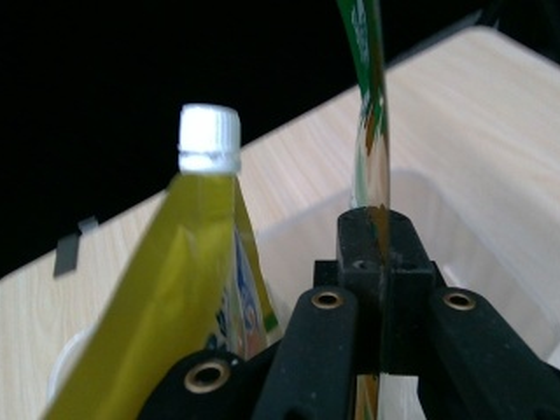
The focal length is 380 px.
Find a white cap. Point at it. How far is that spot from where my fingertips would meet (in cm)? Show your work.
Where the fingertips would meet: at (362, 232), depth ≈ 11.2 cm
White cap: at (209, 137), depth ≈ 12.4 cm
Ahead = object depth - fingertip depth = 12.4 - 11.2 = 1.2 cm
Right of the fingertips ≈ -4.9 cm
Down from the fingertips ≈ -3.0 cm
Distance = √(ahead² + right² + down²) = √(1.2² + (-4.9)² + (-3.0)²) = 5.9 cm
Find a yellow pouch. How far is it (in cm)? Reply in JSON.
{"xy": [191, 263], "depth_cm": 10.6}
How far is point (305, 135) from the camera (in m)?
0.400
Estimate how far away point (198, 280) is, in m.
0.107
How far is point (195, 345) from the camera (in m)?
0.105
